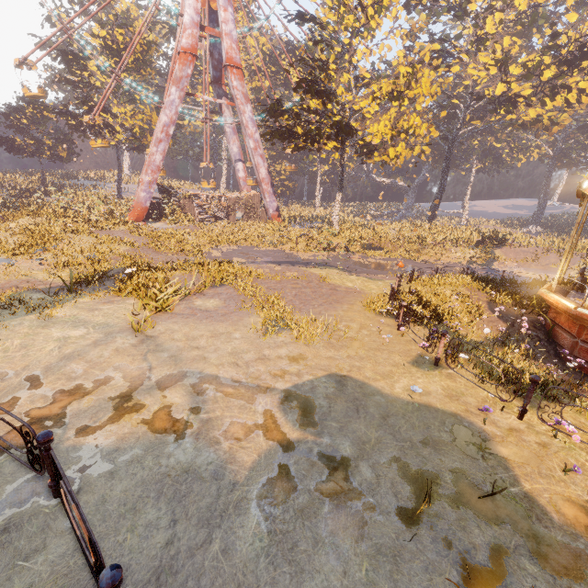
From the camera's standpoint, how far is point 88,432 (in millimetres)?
4746

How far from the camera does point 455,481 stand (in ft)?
14.4

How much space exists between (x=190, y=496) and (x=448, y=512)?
3.45 m

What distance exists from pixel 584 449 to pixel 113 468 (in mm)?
7719

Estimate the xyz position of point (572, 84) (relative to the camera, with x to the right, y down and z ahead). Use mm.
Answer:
(24837, -18700, 26188)

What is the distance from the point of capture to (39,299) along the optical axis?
9078 mm

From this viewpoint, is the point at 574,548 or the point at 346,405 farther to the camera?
the point at 346,405

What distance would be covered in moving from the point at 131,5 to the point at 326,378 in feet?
274

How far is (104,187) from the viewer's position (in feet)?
166

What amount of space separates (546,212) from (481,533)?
98.5 m

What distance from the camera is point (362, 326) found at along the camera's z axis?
946 cm

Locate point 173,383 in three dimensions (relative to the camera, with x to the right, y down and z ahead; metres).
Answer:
(-2.49, 1.85, 6.07)

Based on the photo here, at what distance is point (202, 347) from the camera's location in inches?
293

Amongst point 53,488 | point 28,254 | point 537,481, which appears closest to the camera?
point 53,488

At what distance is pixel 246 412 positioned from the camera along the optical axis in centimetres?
540

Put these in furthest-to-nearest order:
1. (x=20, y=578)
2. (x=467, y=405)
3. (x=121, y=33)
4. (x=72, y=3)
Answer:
(x=72, y=3)
(x=121, y=33)
(x=467, y=405)
(x=20, y=578)

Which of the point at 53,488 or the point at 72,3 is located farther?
the point at 72,3

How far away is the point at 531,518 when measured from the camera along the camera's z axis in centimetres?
396

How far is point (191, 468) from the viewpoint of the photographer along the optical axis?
4.27 m

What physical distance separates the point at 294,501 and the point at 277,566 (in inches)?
29.9

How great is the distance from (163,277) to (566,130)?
62279 millimetres

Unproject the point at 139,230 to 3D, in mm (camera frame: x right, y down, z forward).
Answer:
(-12325, -5084, 23406)

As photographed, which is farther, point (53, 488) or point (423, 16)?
point (423, 16)
